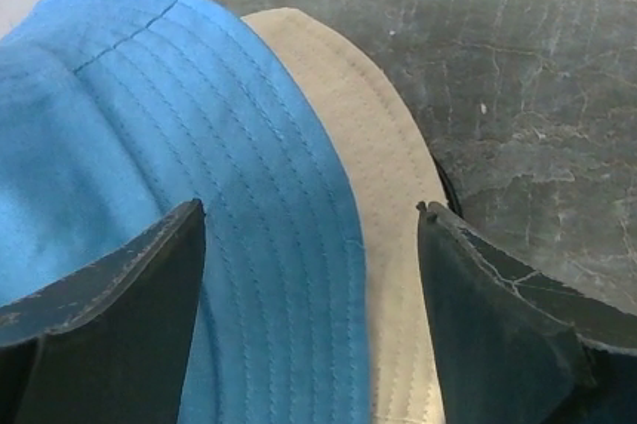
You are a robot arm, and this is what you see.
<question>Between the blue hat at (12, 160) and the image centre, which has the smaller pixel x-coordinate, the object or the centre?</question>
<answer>the object</answer>
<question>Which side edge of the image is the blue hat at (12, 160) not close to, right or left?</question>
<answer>right</answer>
